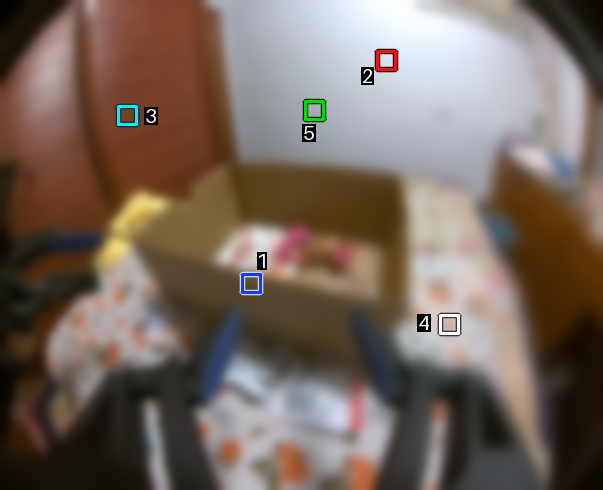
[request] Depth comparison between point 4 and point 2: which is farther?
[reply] point 2
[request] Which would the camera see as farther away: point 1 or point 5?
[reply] point 5
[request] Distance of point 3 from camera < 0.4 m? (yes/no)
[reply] no
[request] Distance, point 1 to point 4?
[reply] roughly 0.25 m
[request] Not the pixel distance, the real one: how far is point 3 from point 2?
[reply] roughly 1.82 m
